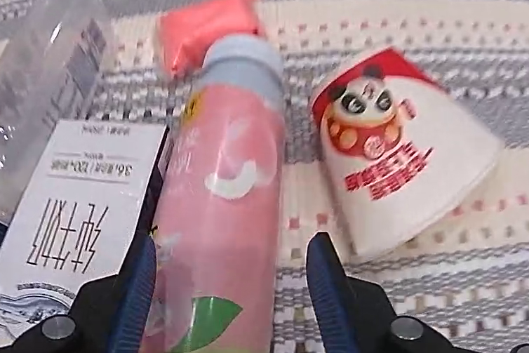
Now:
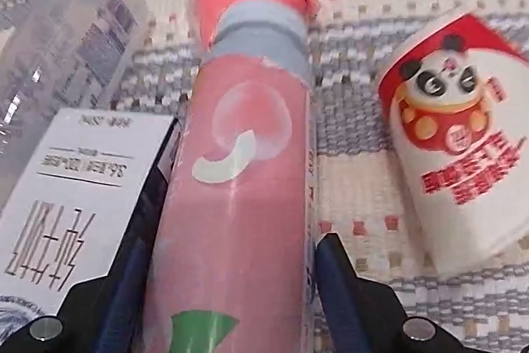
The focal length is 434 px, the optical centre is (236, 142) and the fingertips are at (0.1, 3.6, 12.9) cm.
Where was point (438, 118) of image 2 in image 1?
[359, 131]
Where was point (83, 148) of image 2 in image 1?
[88, 152]
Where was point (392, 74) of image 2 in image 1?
[323, 96]
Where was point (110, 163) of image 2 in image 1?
[116, 164]
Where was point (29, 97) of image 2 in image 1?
[11, 109]
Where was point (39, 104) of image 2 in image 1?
[21, 115]
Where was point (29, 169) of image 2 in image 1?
[38, 171]
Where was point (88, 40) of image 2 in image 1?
[74, 58]
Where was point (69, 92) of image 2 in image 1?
[62, 104]
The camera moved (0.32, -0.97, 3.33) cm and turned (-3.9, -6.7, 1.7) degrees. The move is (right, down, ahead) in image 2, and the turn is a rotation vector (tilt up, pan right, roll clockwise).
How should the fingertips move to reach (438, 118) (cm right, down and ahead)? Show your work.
Match in image 1: (359, 131)
Lens distortion: too large to triangulate
Estimated depth: about 12.5 cm
Right of the camera: about 6.3 cm
Down from the camera: about -0.8 cm
From the fingertips = (right, down, depth) - fingertips = (6.3, -0.8, 12.5) - (0.1, 3.6, 12.9) = (6.2, -4.4, -0.4) cm
Between the fingers? no
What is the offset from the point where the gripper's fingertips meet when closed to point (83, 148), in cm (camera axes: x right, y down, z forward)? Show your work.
Match in image 1: (88, 152)
Lens distortion: too large to triangulate
Estimated depth: about 14.9 cm
Right of the camera: about -5.5 cm
Down from the camera: about 0.2 cm
From the fingertips = (right, down, depth) - fingertips = (-5.5, 0.2, 14.9) - (0.1, 3.6, 12.9) = (-5.6, -3.4, 2.0) cm
Between the fingers? no
